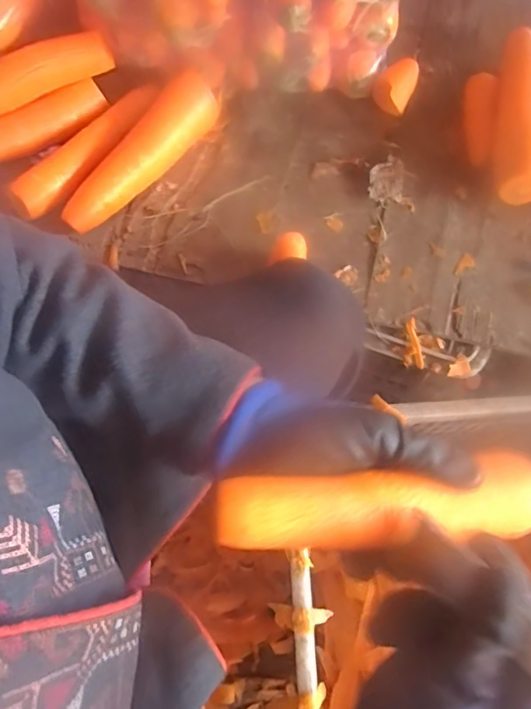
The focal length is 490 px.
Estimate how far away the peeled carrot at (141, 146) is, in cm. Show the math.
Endpoints: (211, 85), (69, 227)
Actual size ~ 22.5 cm
Size in the image = sqrt((211 - 69)**2 + (227 - 85)**2) = 201 px
Distance from the camera = focal length * actual size / size in the image = 490 * 22.5 / 201 = 54.9 cm
